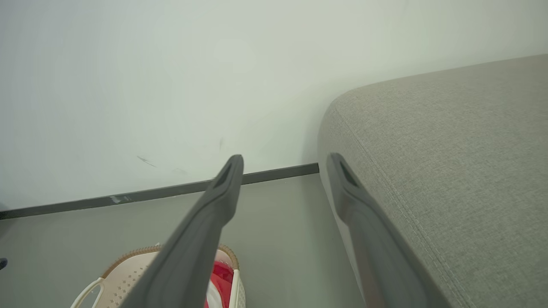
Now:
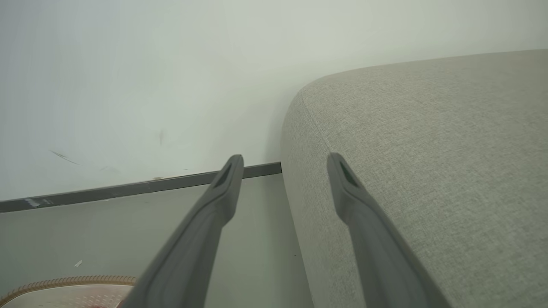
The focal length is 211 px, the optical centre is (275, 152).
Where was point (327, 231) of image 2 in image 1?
hidden
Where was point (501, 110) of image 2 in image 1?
[485, 107]
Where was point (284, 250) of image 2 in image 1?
[323, 235]
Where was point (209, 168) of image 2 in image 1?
[259, 168]
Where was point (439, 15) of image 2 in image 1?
[448, 33]
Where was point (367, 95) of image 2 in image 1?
[385, 102]
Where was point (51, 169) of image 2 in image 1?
[134, 171]
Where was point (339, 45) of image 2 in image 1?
[363, 64]
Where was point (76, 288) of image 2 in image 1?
hidden
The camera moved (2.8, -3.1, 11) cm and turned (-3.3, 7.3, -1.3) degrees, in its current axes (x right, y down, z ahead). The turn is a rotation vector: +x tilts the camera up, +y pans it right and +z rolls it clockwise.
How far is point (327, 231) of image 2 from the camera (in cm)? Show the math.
In image 1: hidden, so can't triangulate
Depth: about 20.4 cm
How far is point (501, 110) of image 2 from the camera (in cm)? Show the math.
In image 1: (485, 107)
Lens distortion: too large to triangulate
Depth: about 20.0 cm
